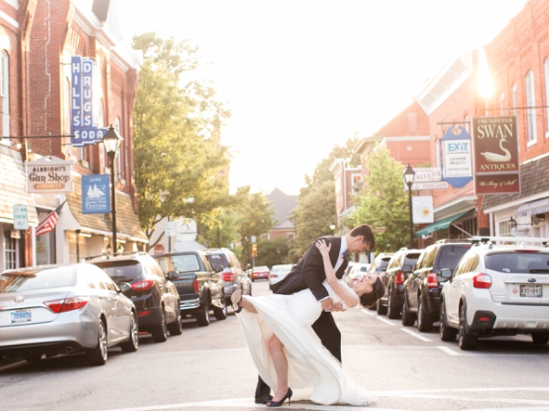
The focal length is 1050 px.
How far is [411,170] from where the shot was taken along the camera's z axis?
126 feet

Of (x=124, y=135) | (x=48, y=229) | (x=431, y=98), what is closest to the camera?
(x=48, y=229)

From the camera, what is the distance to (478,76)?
41.8m

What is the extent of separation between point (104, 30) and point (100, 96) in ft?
8.58

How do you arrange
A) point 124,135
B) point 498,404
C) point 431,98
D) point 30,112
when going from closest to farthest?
point 498,404 → point 30,112 → point 124,135 → point 431,98

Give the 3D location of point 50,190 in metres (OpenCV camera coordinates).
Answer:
(-5.80, -0.38, 26.96)

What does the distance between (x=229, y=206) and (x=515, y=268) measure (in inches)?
1334

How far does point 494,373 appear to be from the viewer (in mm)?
12272

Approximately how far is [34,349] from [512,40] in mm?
24758

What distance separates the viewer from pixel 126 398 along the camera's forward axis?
10.6 meters

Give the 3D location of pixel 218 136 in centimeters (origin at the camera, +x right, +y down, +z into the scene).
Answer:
(-320, -394, 5988)

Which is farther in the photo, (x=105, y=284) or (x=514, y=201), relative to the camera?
(x=514, y=201)

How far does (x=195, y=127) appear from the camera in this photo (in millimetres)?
52567

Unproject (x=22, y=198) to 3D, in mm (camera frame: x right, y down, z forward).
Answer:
(-6744, -198, 27879)

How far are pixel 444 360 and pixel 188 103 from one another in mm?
42211

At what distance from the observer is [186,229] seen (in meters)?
78.4

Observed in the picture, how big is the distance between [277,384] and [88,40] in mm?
31084

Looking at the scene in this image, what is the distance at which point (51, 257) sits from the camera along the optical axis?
110ft

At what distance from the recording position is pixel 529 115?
33628mm

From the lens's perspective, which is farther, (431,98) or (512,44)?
(431,98)

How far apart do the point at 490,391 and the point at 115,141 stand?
1767 centimetres

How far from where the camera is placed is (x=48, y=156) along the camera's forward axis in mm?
32245

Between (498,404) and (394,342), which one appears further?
(394,342)
